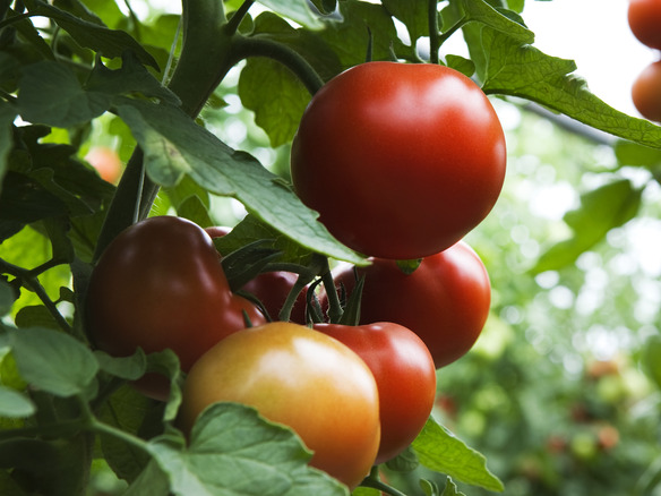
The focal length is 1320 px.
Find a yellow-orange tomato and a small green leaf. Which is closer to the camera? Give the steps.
Yellow-orange tomato: pixel (294, 392), depth: about 39.9 cm
Small green leaf: pixel (453, 458), depth: about 52.3 cm
Comparison: 39.9 < 52.3
Answer: yellow-orange tomato
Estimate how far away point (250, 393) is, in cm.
39.5
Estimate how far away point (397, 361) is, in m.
0.444
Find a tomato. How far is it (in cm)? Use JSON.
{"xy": [400, 157], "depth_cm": 44.9}
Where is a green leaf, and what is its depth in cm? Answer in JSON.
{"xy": [223, 172], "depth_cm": 40.2}
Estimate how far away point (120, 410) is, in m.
0.495
